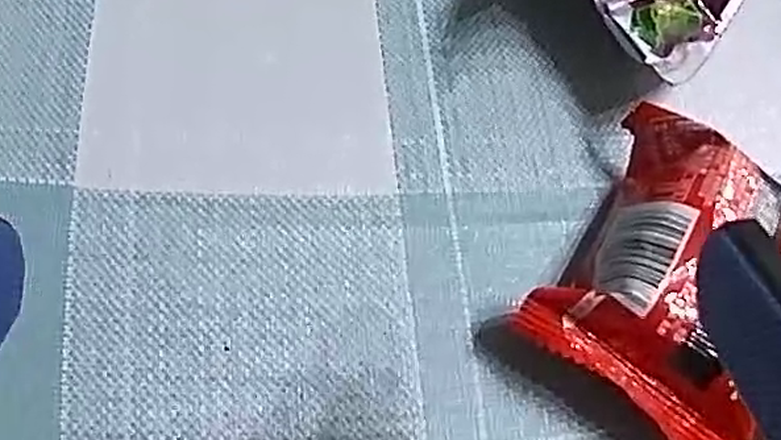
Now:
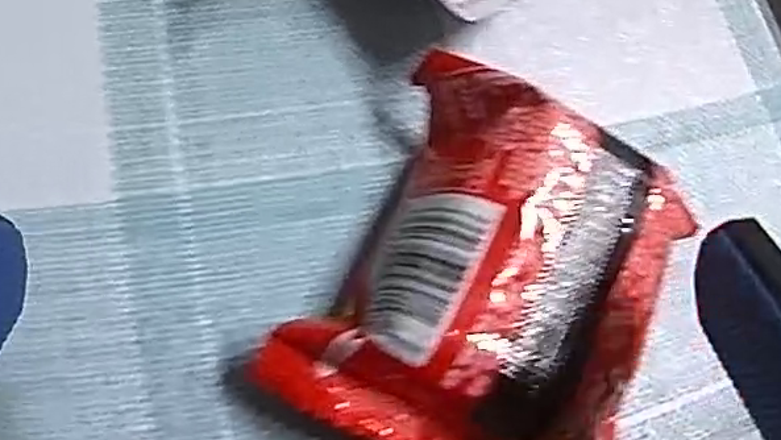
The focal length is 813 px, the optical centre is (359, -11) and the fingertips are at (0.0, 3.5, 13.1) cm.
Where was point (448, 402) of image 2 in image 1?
[652, 352]
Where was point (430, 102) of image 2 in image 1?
[634, 142]
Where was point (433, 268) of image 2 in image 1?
[652, 250]
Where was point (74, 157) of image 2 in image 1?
[364, 160]
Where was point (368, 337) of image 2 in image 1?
[607, 294]
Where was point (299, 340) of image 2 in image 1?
[550, 300]
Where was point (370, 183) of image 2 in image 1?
[584, 200]
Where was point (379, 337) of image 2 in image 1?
[616, 294]
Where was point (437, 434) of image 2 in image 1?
[641, 376]
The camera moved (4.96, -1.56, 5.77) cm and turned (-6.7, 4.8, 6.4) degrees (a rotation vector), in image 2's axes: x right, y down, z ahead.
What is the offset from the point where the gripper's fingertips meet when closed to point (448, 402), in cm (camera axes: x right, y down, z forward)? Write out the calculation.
Match in image 1: (652, 352)
Lens distortion: noticeable, but triangulation still works here
With the camera's turn undone = (652, 352) rotated by (6.7, -4.8, -6.4) degrees = (598, 207)
Disparity in y = 207 - 402 = -195 px
Pixels from centre = 207 - (-11) = 218 px
Depth = (focal length * move down - pixels from centre * move ahead) / disparity = (813 * (-1.56) - 218 * 5.77) / (-195) = (-1268.28 - 1257.86) / (-195) = -2526.14 / (-195) = 13.0 cm
Right of the camera ≈ 1.6 cm
Down from the camera ≈ 7.3 cm
From the fingertips = (right, down, depth) - fingertips = (1.6, 7.3, 13.0) - (0.0, 3.5, 13.1) = (1.6, 3.8, -0.1) cm
Between the fingers? no
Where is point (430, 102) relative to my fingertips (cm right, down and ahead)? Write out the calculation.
Match in image 1: (634, 142)
Lens distortion: too large to triangulate
Depth ≈ 17.9 cm
Right of the camera = (x - centre x) * depth / focal length = (430 - 359) * 17.9 / 813 = 1.6 cm
Down from the camera = (y - centre y) * depth / focal length = (102 - (-11)) * 17.9 / 813 = 2.5 cm
From the fingertips = (right, down, depth) - fingertips = (1.6, 2.5, 17.9) - (0.0, 3.5, 13.1) = (1.6, -1.0, 4.8) cm
Between the fingers? no
